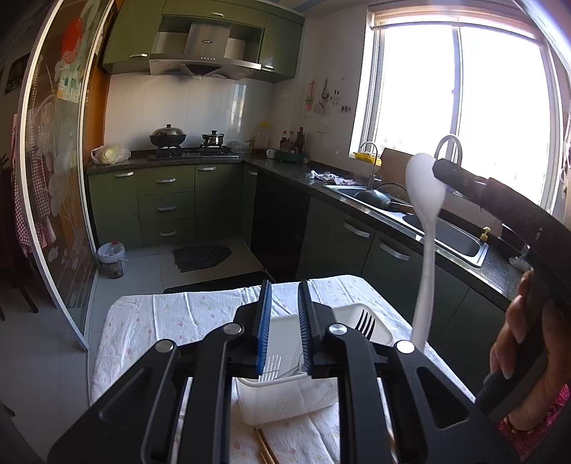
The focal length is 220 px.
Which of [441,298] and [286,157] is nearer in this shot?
[441,298]

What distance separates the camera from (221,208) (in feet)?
5.90

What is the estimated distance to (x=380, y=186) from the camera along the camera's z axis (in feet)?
3.83

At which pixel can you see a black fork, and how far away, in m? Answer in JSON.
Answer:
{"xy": [366, 323], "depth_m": 0.205}

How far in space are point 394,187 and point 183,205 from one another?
1.50 metres

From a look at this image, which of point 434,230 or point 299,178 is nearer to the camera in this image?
point 434,230

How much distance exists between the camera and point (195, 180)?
156.4 cm

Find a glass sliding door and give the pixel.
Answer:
[54, 214]

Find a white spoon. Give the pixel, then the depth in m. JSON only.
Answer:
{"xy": [425, 214], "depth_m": 0.148}

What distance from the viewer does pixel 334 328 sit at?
0.07 metres

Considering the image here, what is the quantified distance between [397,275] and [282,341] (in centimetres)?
63.9

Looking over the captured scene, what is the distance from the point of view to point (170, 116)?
1.64m

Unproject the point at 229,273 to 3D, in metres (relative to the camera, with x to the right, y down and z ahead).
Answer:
(-0.411, 0.303, 1.620)

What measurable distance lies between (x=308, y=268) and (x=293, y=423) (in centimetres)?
95.8

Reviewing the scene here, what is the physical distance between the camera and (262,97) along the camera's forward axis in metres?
2.04

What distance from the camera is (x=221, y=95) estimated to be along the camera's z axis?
1.81 metres

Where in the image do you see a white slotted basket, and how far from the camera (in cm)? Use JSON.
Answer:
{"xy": [286, 396], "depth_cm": 15.2}

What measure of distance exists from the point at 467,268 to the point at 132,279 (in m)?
1.88

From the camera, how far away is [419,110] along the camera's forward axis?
3.432 ft

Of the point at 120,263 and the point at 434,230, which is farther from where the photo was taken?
the point at 120,263

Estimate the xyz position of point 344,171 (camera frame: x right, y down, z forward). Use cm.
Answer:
(45.6, -47.2, 156.1)

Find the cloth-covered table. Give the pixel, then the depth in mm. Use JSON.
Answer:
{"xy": [178, 321], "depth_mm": 334}

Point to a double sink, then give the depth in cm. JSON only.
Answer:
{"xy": [446, 236], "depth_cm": 83.3}
